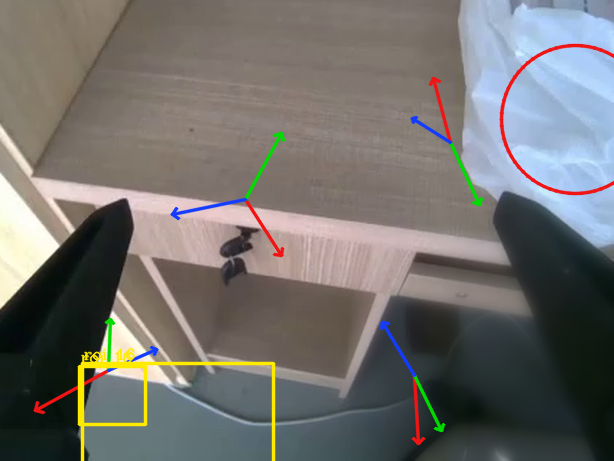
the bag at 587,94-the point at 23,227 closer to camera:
the bag at 587,94
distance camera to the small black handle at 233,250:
39cm
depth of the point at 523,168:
30cm
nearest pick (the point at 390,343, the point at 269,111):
the point at 269,111
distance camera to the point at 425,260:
43cm
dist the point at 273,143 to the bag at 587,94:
21cm
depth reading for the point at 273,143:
37cm
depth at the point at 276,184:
35cm
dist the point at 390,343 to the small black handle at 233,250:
66cm
